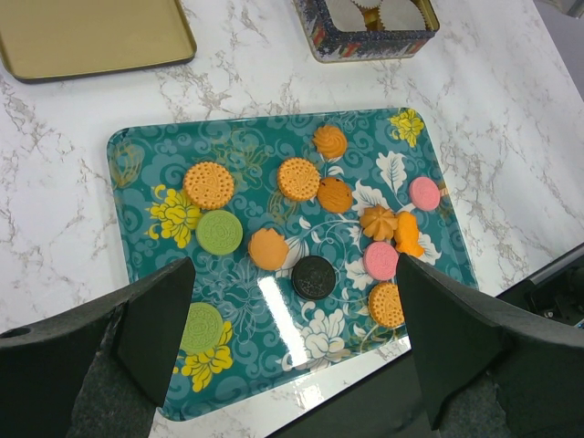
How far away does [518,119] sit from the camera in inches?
22.32

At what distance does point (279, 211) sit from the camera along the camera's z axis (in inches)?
14.87

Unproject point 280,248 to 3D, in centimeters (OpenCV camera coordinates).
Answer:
(-1.6, 2.8, 35.2)

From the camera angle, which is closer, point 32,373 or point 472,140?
point 32,373

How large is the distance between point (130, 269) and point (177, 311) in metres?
0.210

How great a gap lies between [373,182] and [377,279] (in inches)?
4.59

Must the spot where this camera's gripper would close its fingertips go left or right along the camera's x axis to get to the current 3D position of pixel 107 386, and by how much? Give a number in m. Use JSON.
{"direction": "left", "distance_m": 0.042}

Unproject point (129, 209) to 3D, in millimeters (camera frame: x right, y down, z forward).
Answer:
(-154, -10, 327)

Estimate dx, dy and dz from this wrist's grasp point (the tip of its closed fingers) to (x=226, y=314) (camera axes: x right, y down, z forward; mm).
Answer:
(-64, 70, 186)

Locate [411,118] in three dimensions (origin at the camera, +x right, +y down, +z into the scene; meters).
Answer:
(0.151, -0.135, 0.471)

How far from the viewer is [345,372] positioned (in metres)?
0.367

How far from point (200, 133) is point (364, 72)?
0.242 metres

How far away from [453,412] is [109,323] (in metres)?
0.091

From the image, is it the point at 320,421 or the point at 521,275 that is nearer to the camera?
the point at 320,421

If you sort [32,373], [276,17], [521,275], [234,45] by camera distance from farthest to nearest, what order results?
1. [521,275]
2. [276,17]
3. [234,45]
4. [32,373]

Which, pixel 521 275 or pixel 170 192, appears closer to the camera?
pixel 170 192

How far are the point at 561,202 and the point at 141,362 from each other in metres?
0.654

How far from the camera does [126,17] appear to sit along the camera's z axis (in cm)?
37.0

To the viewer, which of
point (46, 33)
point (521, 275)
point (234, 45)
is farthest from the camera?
point (521, 275)

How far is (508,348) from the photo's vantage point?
0.231ft

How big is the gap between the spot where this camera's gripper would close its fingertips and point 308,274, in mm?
213

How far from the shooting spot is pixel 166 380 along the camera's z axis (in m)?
0.118

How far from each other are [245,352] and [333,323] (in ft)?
0.314

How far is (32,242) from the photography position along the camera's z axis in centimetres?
29.7

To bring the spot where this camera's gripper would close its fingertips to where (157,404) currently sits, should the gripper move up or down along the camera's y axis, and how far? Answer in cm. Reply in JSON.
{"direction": "down", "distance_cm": 3.9}

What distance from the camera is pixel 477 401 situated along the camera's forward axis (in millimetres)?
83

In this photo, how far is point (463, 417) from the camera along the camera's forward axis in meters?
0.091
